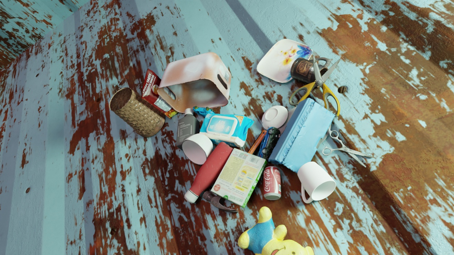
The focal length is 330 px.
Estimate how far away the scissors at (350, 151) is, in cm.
98.7
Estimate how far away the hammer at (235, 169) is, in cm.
110.7
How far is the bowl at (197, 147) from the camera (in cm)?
120.2
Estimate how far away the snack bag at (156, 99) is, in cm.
137.2
